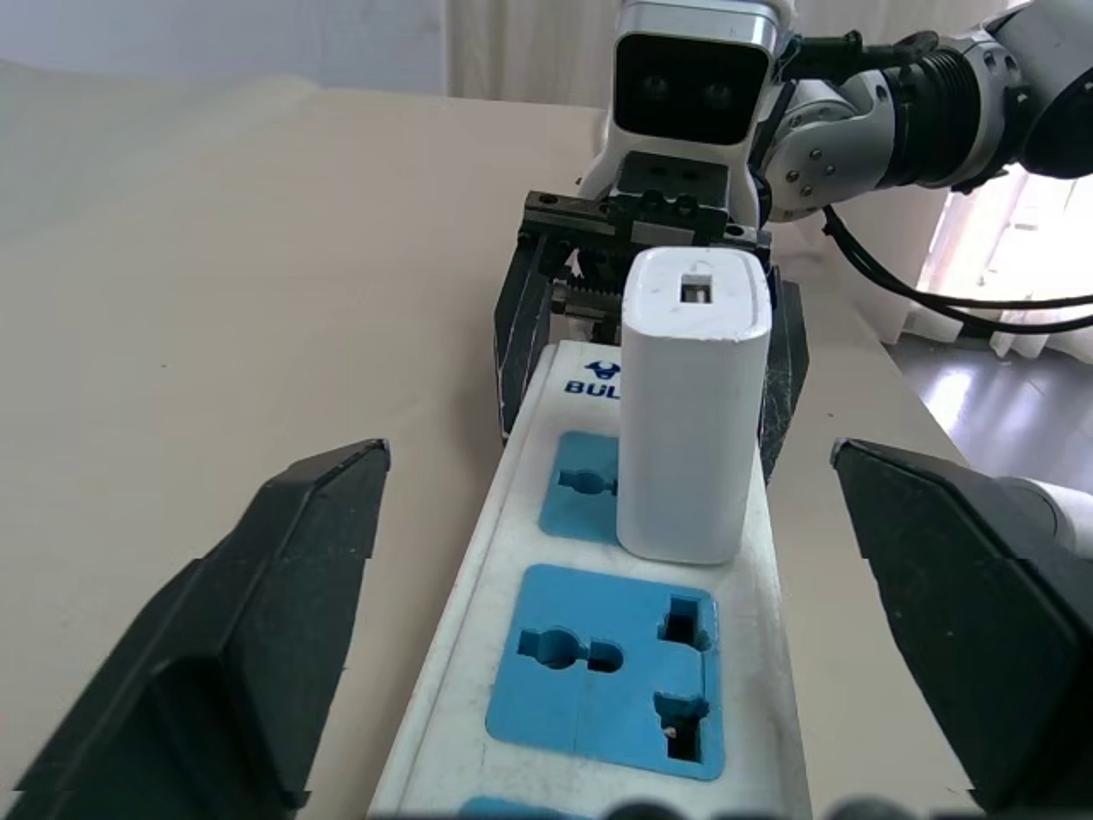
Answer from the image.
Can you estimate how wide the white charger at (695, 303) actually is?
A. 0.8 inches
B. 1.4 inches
A.
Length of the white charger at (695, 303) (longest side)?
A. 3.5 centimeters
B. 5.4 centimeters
B.
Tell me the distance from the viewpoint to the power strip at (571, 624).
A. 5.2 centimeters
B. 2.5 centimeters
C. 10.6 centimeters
C.
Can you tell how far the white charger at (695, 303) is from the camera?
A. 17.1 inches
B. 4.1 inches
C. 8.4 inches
B.
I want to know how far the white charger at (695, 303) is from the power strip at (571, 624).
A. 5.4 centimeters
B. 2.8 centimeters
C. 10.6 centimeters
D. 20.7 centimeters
A.
